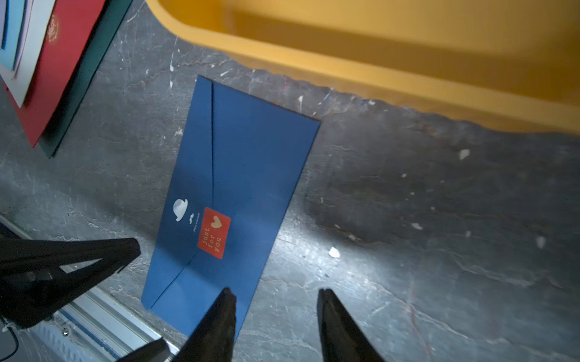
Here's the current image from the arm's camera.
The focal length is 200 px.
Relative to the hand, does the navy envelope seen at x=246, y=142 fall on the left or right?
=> left
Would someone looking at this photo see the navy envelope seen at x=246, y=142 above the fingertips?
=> yes
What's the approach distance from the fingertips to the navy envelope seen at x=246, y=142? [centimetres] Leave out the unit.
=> 9
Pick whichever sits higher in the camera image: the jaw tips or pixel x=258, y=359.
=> the jaw tips
